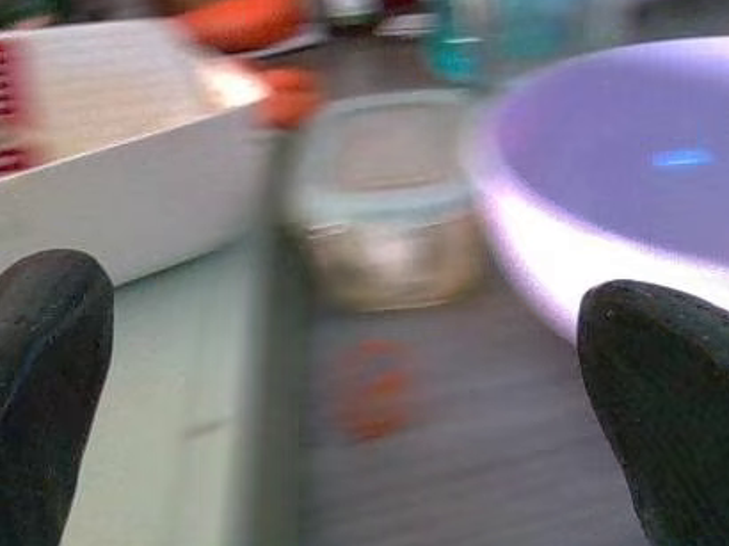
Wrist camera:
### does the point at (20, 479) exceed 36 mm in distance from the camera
Yep

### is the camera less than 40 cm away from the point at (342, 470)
Yep

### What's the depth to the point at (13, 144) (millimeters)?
It's roughly 229 mm from the lens.

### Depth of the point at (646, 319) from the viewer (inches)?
Looks like 3.5 in.

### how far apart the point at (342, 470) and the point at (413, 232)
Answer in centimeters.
Straight line: 7.1 cm.

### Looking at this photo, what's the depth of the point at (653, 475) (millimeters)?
86 mm, roughly.

